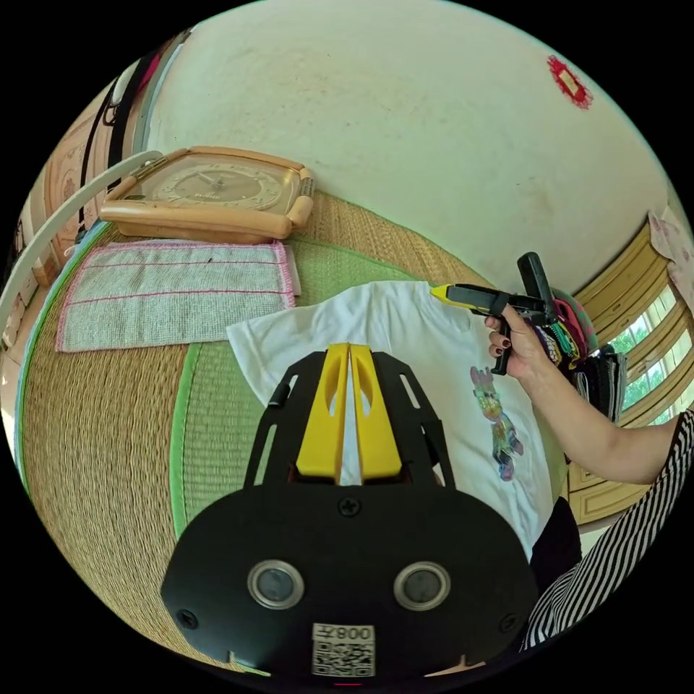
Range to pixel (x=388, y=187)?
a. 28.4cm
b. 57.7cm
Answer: b
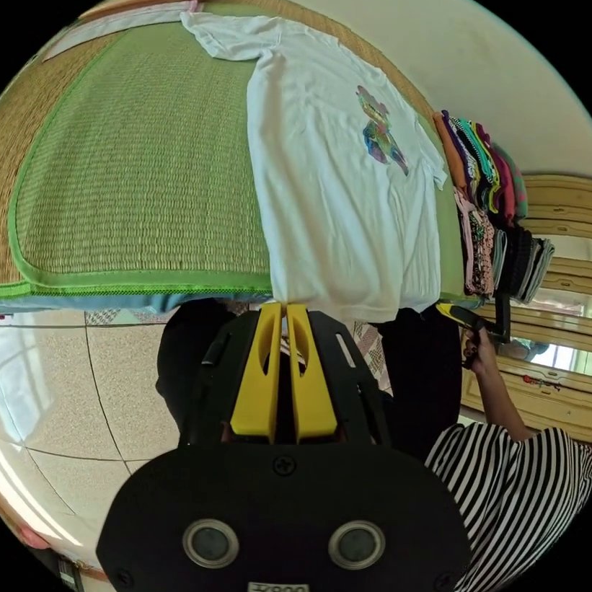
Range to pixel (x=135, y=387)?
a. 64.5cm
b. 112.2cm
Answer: a
